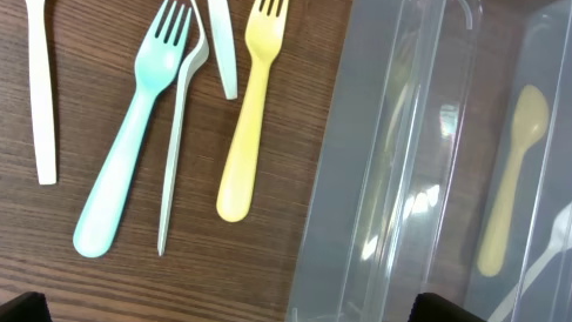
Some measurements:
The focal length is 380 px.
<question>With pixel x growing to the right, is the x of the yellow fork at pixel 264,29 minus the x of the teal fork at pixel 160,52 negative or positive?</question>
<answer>Positive.</answer>
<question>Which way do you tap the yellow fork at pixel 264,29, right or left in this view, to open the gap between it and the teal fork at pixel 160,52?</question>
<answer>Right.</answer>
